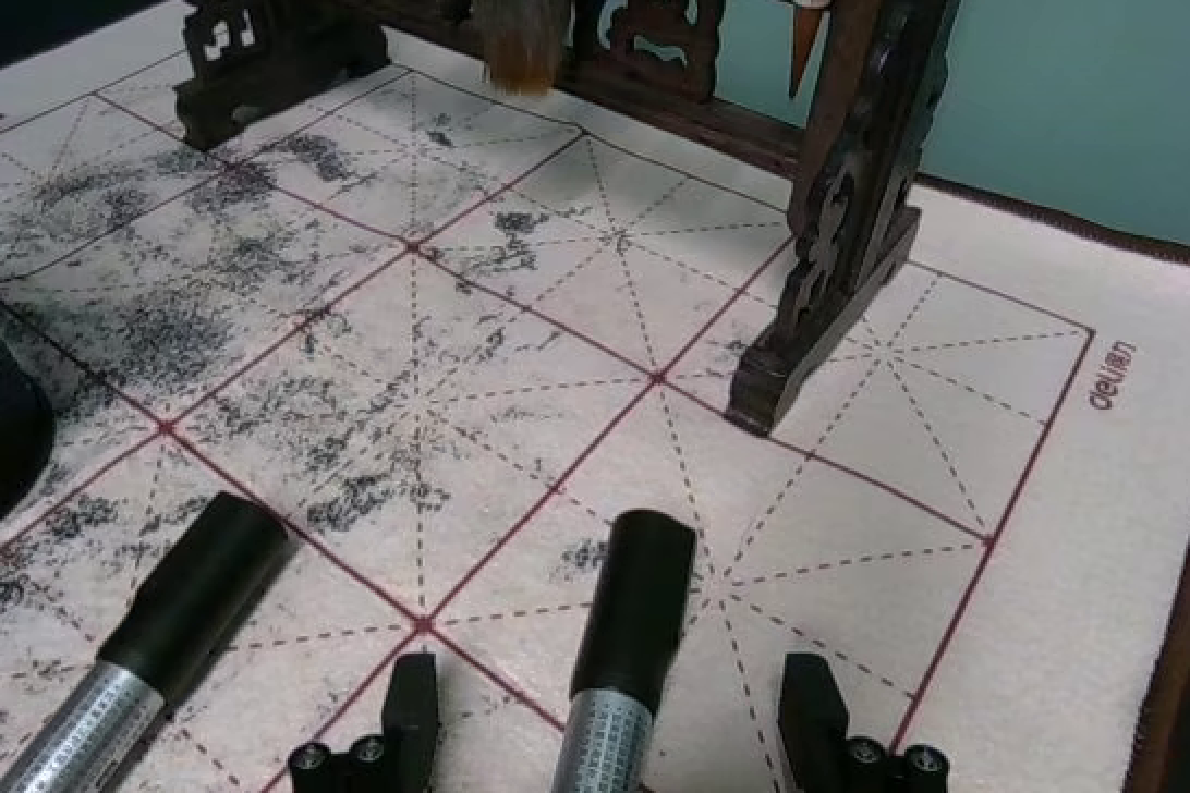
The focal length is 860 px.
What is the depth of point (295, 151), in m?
0.339
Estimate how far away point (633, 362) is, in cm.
25.8
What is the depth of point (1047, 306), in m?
0.271
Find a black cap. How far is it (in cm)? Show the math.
Position in the image: (630, 639)
Endpoints: (595, 597), (682, 621)
Size in the image = √((682 − 595)² + (621 − 597)²) = 90 px
Real size ≈ 1.9 cm
Distance = focal length × real size / size in the image = 860 × 1.9 / 90 = 18.2 cm
